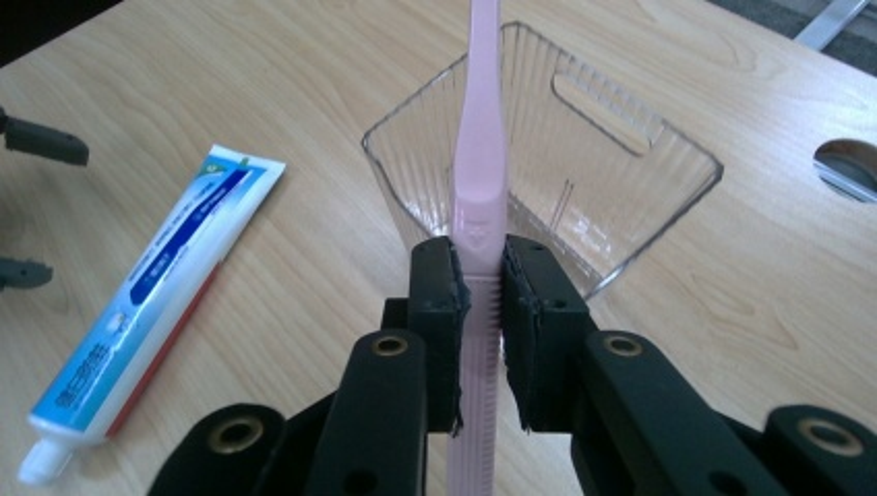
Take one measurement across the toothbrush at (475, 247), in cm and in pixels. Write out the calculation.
Real size ≈ 1.1 cm
Edges: (453, 247), (503, 248)
Size in pixels = √((503 - 453)² + (248 - 247)²) = 50 px
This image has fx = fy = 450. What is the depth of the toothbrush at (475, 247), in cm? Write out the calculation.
Distance = focal length · real size / size in pixels = 450 · 1.1 / 50 = 9.9 cm
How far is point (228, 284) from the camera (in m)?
0.279
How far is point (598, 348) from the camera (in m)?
0.070
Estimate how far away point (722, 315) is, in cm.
24.9
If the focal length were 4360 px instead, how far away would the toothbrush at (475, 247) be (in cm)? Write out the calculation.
Distance = focal length · real size / size in pixels = 4360 · 1.1 / 50 = 95.9 cm
